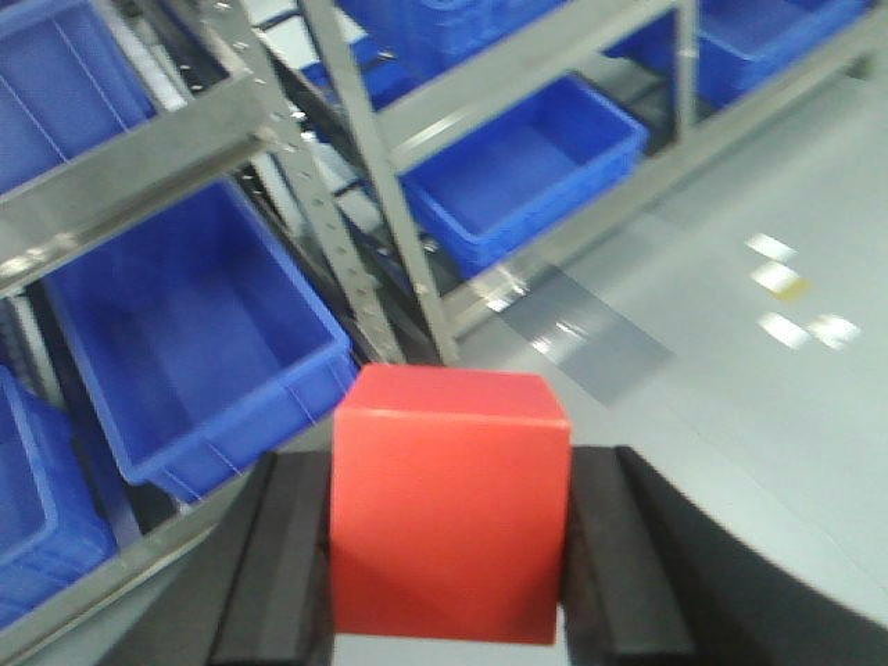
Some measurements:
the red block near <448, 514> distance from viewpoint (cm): 10
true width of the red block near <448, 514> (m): 0.03
